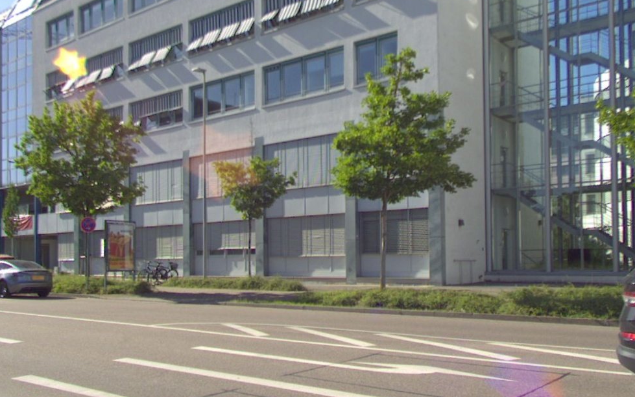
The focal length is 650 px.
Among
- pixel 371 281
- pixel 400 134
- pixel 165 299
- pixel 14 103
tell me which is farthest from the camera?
pixel 14 103

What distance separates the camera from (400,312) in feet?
54.8

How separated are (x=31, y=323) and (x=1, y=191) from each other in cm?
3801

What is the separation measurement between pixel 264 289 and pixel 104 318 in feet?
35.2

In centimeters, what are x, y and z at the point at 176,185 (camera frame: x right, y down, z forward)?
(-779, -67, 3549)

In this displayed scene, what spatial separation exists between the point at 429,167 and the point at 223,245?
59.7ft

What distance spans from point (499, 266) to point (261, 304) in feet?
47.5

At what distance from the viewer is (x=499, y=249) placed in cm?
2999

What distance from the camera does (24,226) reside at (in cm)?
4551

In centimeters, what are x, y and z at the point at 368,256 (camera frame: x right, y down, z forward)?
(217, 245, 2788)

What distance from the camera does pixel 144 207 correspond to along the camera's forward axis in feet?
122

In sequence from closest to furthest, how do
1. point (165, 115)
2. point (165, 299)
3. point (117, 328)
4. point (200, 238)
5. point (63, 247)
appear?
point (117, 328) < point (165, 299) < point (200, 238) < point (165, 115) < point (63, 247)

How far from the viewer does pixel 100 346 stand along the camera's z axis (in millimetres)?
10578

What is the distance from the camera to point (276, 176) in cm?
2690

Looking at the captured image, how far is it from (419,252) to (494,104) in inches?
339

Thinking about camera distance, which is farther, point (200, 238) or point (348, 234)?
point (200, 238)

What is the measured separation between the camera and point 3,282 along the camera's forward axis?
79.0 ft

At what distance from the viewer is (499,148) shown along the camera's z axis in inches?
1207

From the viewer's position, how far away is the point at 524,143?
3341 cm

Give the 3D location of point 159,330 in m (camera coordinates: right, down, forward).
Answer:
(-3.12, 2.53, 12.50)

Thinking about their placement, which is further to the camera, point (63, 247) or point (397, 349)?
point (63, 247)

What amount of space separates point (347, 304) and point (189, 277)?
17851 millimetres

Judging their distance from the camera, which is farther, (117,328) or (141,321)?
(141,321)
